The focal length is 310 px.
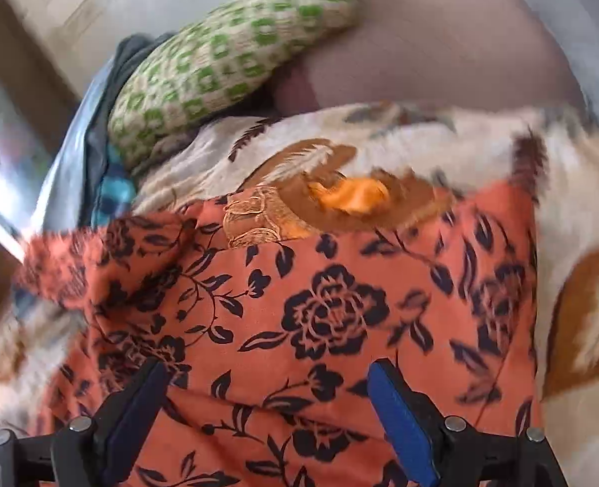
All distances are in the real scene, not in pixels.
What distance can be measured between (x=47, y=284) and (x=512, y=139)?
2.242ft

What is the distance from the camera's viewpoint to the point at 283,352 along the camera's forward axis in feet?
0.680

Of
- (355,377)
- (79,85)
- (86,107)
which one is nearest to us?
(355,377)

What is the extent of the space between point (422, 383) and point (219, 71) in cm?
47.0

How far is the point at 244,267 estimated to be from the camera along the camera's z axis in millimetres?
273

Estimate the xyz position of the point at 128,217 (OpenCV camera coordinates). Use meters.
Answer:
(-0.184, -0.032, 0.298)

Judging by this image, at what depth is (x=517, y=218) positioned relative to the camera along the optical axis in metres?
0.193

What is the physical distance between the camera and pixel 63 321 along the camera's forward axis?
0.323m

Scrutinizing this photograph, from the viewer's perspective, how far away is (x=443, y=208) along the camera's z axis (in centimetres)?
25.6

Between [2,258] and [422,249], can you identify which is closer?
[422,249]

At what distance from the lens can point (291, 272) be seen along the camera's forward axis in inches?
9.96

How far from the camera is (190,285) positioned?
281 mm

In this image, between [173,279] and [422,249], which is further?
[173,279]

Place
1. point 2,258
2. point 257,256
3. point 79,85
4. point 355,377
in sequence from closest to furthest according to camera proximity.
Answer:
1. point 355,377
2. point 257,256
3. point 2,258
4. point 79,85

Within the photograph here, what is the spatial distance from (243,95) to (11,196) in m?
0.898

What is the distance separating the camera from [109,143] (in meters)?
0.472

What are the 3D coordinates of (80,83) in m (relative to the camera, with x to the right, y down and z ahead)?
(-0.822, -0.667, 0.860)

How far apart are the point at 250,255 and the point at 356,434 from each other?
17.9 cm

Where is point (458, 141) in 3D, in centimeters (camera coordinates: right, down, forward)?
(19.2, -12.5, 32.0)

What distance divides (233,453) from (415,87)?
488 millimetres

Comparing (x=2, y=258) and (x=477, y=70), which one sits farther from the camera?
(x=2, y=258)

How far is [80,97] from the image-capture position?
34.25 inches

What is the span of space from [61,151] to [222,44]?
0.392 meters
